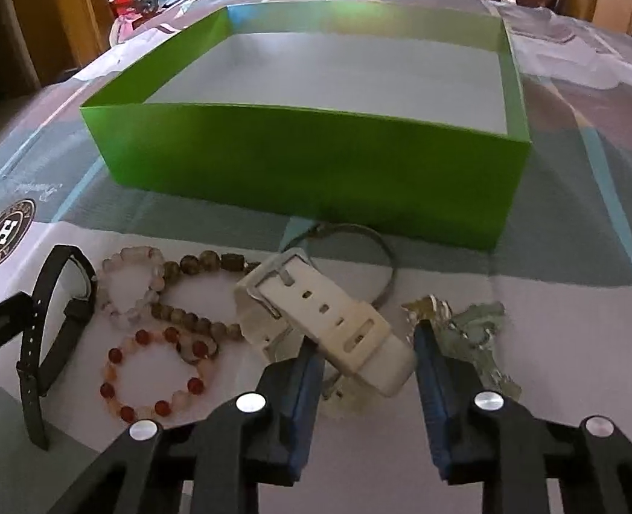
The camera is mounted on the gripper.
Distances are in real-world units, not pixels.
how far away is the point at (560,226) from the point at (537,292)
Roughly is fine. The point at (560,226) lies at a distance from the point at (537,292) of about 55 mm.
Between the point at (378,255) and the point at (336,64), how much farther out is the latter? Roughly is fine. The distance from the camera to the point at (336,64) minus the distance to the point at (378,255) comes out to 124 mm.
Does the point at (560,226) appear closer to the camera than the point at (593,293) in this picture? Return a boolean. False
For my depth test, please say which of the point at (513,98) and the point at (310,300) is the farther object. Ranking the point at (513,98) and the point at (310,300) by depth, the farther comes out as the point at (513,98).
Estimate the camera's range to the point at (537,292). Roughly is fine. From where the picture was taken, the point at (537,292) is about 166 mm away.
